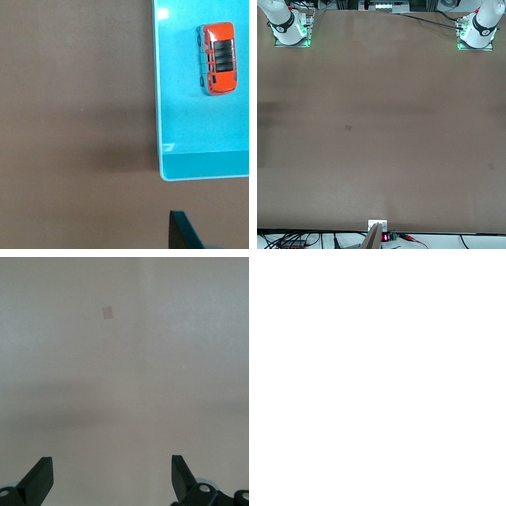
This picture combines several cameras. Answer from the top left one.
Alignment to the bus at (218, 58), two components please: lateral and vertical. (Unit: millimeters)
Getting the TCP in line with the bus at (218, 58) takes 199 mm right and 107 mm up.
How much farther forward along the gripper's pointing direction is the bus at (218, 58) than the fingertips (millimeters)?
In the pointing direction, the distance still to close between the jaws and the bus at (218, 58) is 324 mm.
